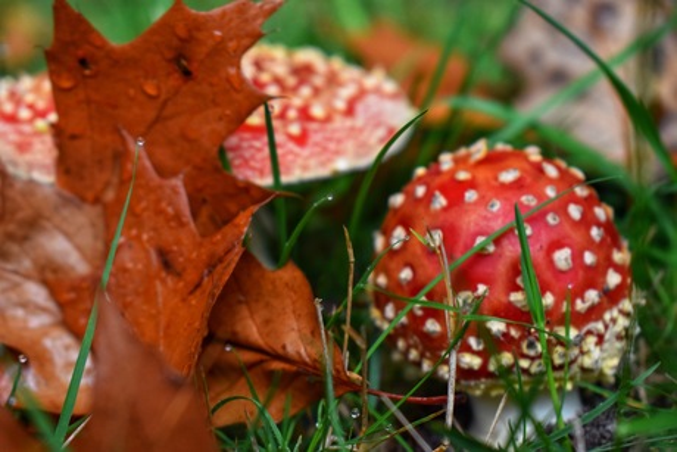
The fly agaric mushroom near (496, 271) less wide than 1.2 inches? No.
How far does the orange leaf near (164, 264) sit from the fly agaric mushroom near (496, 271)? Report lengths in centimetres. The straight-line distance between the fly agaric mushroom near (496, 271) and the orange leaf near (164, 264) is 8.4 centimetres.
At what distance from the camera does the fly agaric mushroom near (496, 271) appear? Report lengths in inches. The z-distance from the camera to the fly agaric mushroom near (496, 271) is 12.6 inches.
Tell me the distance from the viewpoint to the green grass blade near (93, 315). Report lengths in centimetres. The green grass blade near (93, 315) has a depth from the camera of 29.5 centimetres.
